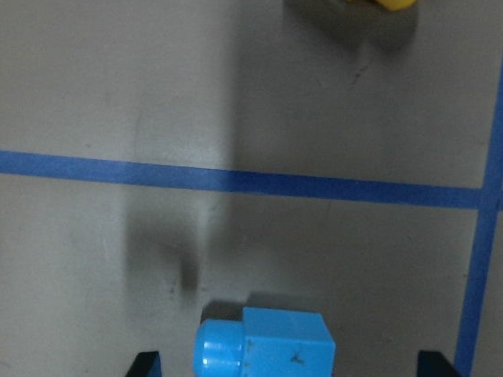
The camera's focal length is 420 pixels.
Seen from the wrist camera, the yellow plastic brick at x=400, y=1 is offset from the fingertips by 4 cm right.
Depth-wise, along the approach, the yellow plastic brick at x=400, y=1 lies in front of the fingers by 2 cm.
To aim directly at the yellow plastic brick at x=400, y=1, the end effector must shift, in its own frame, up.
